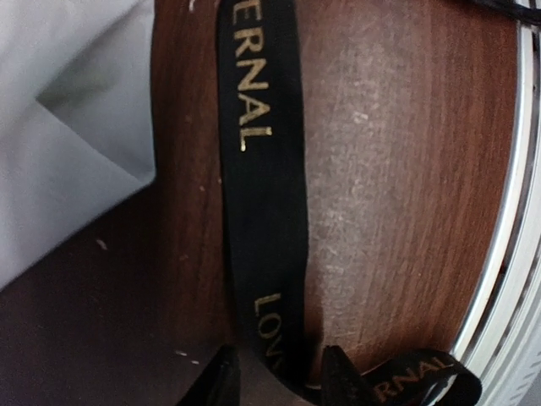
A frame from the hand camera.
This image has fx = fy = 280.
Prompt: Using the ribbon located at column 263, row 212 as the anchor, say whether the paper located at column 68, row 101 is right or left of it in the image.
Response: left

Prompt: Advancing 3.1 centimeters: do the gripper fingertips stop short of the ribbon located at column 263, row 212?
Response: no

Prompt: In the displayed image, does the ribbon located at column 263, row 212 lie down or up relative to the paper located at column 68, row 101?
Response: down

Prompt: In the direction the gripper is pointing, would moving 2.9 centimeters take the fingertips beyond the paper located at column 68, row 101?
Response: yes

